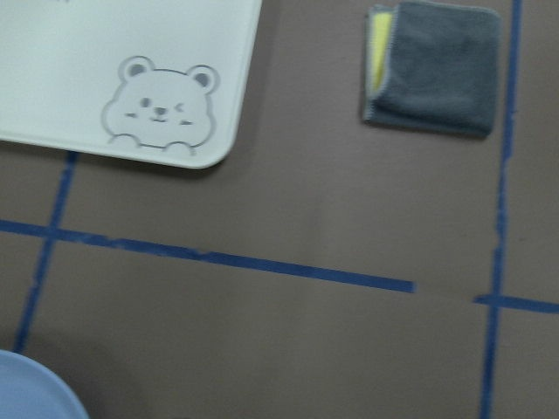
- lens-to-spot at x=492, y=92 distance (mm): 374
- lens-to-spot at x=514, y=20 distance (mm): 406
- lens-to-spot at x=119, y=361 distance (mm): 336
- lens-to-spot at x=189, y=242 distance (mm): 355
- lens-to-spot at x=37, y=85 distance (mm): 375
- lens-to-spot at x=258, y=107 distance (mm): 379
